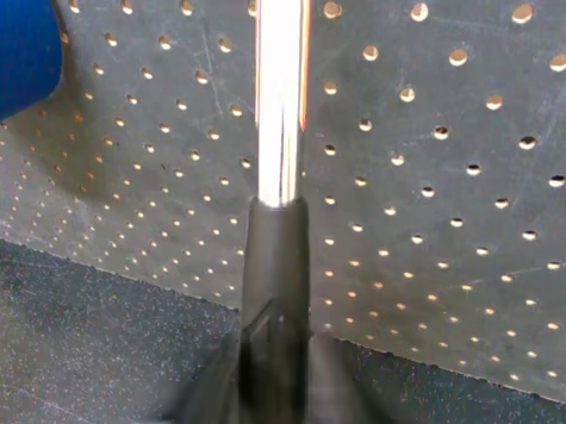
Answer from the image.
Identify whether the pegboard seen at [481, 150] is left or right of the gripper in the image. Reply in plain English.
With the gripper as reference, the pegboard seen at [481, 150] sits to the right.
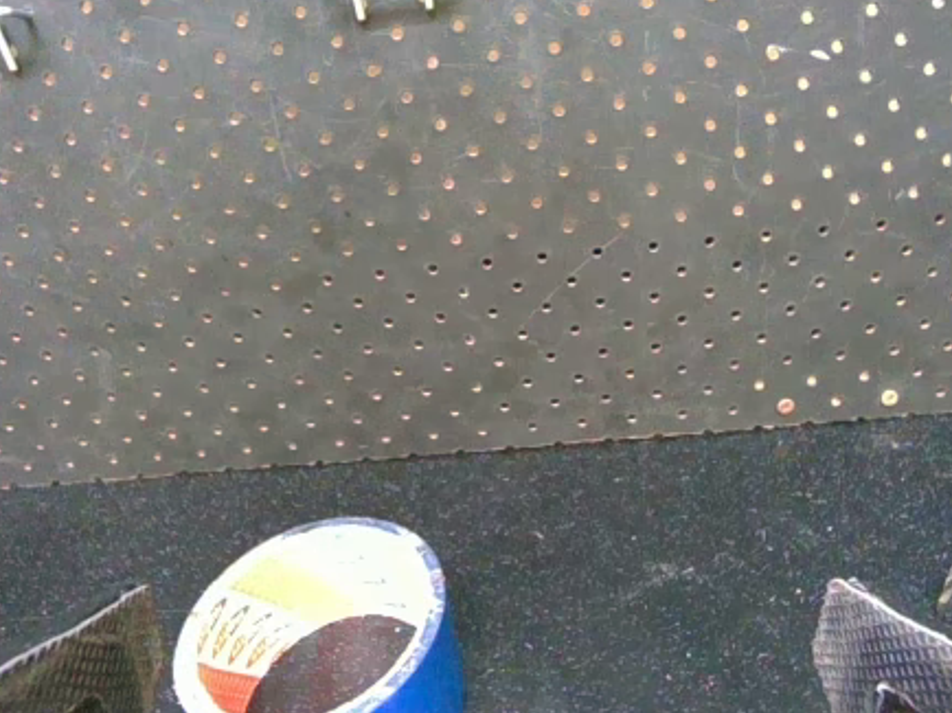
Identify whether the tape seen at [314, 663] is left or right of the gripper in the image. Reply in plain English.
With the gripper as reference, the tape seen at [314, 663] sits to the left.
